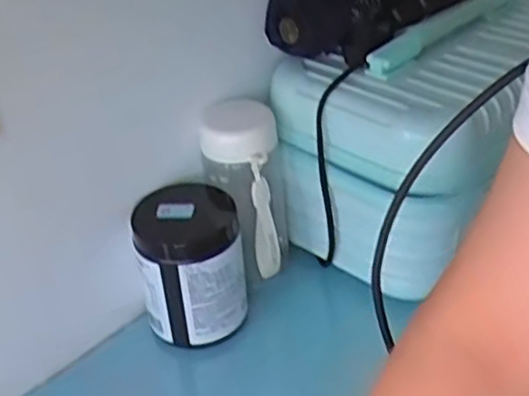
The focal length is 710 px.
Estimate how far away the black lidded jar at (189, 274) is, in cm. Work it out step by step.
Edge pixels: (177, 183), (210, 344)
Real size ≈ 14.5 cm
Apparent size = sqrt((210 - 177)^2 + (344 - 183)^2) = 164 px
Depth = focal length * real size / apparent size = 710 * 14.5 / 164 = 62.8 cm
